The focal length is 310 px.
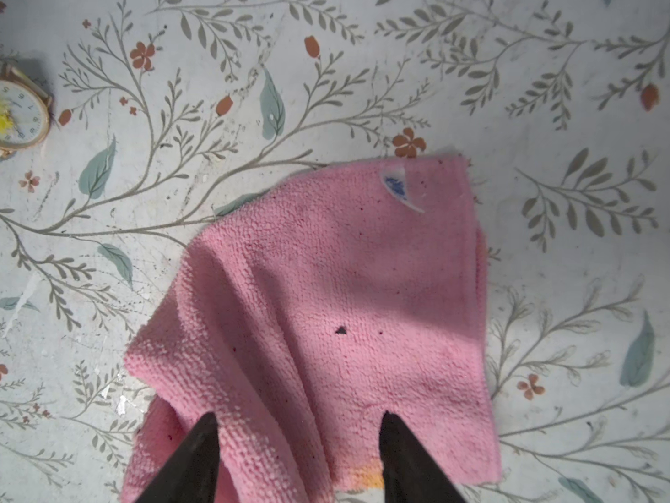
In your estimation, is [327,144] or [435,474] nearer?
[435,474]

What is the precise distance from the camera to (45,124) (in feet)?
0.471

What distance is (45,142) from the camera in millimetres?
148

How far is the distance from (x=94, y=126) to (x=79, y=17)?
51 mm

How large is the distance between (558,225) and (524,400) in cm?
8.2

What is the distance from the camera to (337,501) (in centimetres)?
16.5

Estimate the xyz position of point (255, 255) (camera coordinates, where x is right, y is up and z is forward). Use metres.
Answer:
(-0.040, -0.002, 0.148)

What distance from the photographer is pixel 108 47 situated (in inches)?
5.76

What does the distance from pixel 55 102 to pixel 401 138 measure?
17.9 centimetres

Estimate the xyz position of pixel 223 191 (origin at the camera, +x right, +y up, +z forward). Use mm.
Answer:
(-58, 28, 153)

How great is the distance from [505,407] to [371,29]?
7.30 inches

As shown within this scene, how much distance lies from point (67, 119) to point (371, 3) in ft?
0.534

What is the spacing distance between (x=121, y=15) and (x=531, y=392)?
271mm

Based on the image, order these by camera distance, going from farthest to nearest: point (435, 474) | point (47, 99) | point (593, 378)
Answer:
point (593, 378), point (47, 99), point (435, 474)

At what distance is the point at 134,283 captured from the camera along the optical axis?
15.4 cm

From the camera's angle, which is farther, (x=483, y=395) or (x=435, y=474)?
(x=483, y=395)

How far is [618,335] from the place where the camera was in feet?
0.536

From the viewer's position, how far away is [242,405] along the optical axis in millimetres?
122

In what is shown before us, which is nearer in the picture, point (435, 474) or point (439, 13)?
point (435, 474)

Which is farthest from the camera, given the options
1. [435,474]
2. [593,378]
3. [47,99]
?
[593,378]

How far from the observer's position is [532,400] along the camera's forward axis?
0.164 meters

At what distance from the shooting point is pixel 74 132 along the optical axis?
0.486ft

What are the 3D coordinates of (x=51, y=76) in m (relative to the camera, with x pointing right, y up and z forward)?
(-0.148, 0.085, 0.146)
